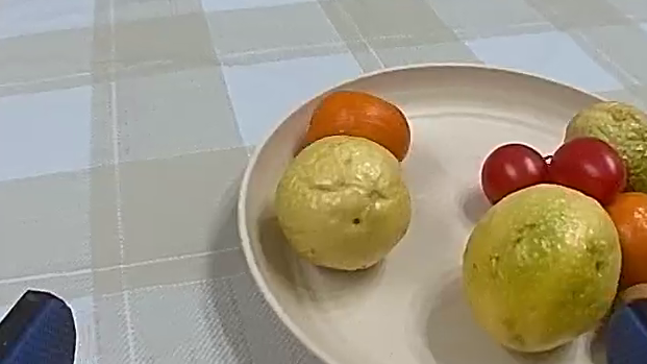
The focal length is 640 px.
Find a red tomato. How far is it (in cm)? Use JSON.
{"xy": [515, 166], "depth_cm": 24.4}
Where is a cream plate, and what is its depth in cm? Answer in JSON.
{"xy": [394, 325], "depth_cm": 21.2}
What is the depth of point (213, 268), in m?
0.233
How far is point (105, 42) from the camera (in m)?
0.371
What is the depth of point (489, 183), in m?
0.249
